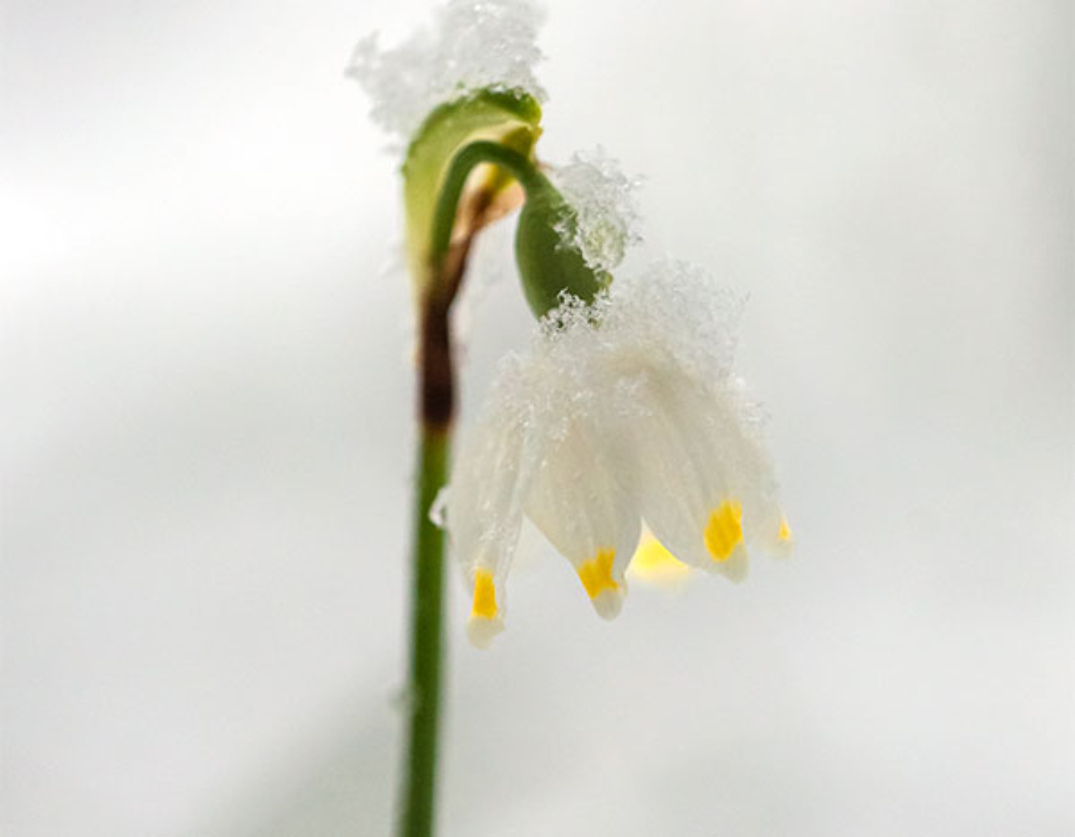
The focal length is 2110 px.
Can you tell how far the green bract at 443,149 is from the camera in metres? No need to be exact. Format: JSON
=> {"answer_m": 0.14}
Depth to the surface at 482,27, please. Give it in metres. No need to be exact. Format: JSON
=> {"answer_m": 0.14}
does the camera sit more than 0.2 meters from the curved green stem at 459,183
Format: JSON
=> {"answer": false}
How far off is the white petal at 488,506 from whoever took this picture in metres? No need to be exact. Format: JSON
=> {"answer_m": 0.13}
